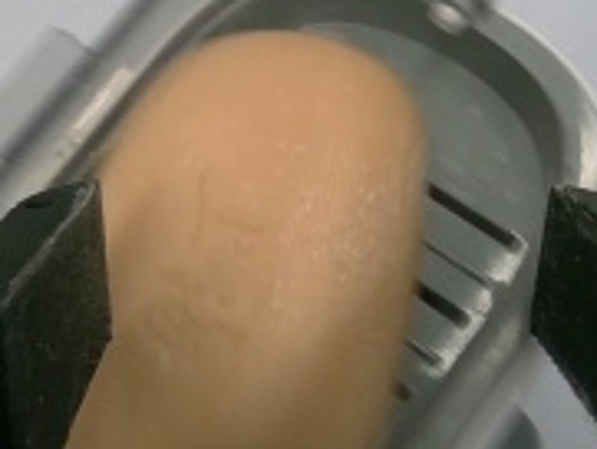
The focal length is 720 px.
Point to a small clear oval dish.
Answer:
[568, 103]

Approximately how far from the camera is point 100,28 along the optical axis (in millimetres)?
181

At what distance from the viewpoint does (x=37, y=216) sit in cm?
9.2

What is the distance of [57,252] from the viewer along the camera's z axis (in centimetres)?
8.5

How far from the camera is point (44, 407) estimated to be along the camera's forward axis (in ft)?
0.259

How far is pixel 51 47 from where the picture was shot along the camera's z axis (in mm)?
178
